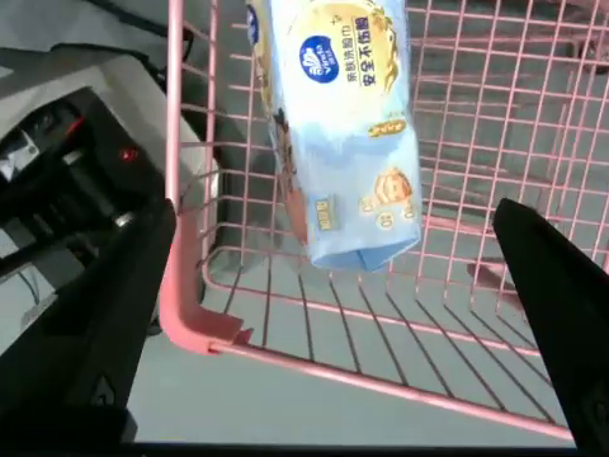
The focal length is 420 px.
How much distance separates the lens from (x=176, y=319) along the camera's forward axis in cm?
24.8

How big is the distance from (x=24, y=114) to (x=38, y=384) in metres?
0.869

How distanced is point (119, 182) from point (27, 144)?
207mm

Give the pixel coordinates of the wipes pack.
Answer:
(339, 127)

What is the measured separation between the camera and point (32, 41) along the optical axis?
894 millimetres

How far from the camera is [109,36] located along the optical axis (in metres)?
0.869

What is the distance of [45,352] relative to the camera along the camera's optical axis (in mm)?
79

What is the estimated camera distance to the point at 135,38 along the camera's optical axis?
0.865 m

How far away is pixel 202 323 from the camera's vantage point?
25.3 cm

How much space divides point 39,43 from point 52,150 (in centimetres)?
28.0

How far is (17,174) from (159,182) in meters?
0.318

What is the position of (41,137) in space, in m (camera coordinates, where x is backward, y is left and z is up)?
(-0.803, 0.520, 0.179)

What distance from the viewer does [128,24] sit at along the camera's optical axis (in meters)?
0.863

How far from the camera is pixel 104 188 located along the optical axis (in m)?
0.807

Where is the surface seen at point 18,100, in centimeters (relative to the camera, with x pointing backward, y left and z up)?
(-75.2, 53.1, 23.7)
